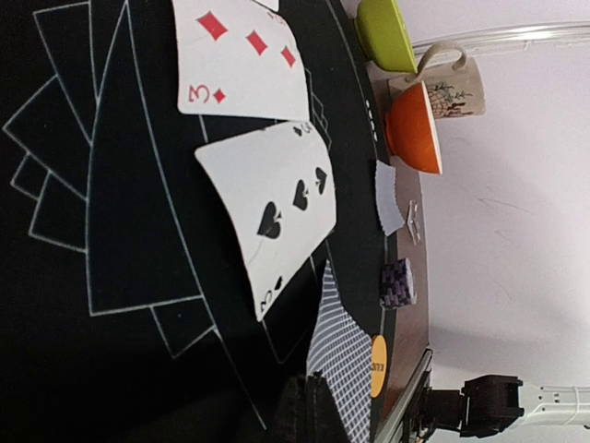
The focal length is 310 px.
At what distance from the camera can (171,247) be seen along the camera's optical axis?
0.075 meters

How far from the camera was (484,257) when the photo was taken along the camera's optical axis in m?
0.573

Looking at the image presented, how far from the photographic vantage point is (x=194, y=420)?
0.072 metres

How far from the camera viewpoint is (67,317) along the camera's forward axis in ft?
0.158

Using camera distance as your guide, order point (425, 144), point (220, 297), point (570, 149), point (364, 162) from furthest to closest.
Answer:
point (570, 149)
point (425, 144)
point (364, 162)
point (220, 297)

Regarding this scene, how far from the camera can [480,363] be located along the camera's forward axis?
0.546m

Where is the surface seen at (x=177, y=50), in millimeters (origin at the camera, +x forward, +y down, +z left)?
(79, -55, 39)

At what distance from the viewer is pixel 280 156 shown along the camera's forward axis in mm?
116

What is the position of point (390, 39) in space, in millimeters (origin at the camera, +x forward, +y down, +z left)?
(270, -198, -89)

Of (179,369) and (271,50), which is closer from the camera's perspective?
(179,369)

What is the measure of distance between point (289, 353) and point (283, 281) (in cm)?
3.0

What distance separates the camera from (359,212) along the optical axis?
0.213 metres

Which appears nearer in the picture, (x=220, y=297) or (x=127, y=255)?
(x=127, y=255)

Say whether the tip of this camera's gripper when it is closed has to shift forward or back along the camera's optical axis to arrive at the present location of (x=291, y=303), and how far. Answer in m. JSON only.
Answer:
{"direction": "forward", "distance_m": 0.031}

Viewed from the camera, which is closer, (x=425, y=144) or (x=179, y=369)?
(x=179, y=369)

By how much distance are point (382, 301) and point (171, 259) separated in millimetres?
201

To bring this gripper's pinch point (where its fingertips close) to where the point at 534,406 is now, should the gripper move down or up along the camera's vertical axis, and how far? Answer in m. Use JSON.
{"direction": "down", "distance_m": 0.184}

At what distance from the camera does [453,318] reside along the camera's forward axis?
1.924 feet

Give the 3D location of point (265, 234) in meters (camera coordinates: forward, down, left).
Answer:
(0.100, 0.001, 0.013)

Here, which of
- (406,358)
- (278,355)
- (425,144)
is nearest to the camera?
(278,355)

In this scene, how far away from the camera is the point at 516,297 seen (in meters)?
0.528

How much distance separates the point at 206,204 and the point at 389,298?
0.191 metres

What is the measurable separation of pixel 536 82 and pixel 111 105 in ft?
2.740

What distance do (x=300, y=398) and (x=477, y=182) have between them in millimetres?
660

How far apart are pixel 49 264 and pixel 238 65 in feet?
0.288

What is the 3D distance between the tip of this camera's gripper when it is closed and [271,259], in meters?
0.046

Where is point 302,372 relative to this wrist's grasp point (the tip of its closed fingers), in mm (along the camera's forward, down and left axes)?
(34, 10, 1)
